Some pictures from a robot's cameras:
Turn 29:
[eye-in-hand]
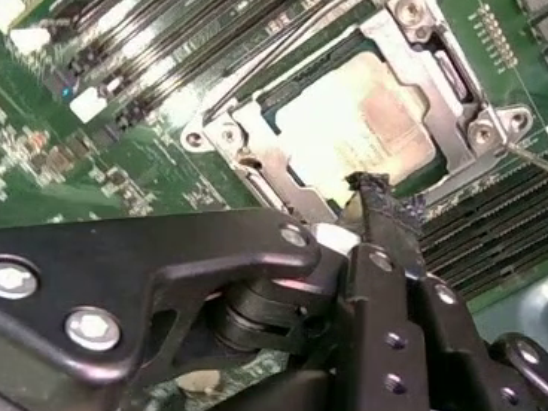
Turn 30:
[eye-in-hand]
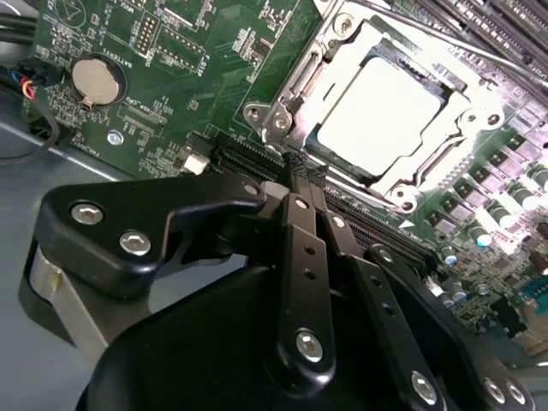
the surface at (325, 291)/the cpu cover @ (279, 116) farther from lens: The cpu cover @ (279, 116).
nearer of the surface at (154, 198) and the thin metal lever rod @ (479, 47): The surface at (154, 198).
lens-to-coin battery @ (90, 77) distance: 14.5 cm.
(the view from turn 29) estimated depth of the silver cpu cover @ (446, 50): 18.5 cm.
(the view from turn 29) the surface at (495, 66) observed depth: 18.7 cm.
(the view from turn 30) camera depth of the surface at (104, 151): 17.1 cm.
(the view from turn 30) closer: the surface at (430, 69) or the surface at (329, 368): The surface at (329, 368).
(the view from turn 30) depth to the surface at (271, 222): 11.1 cm.
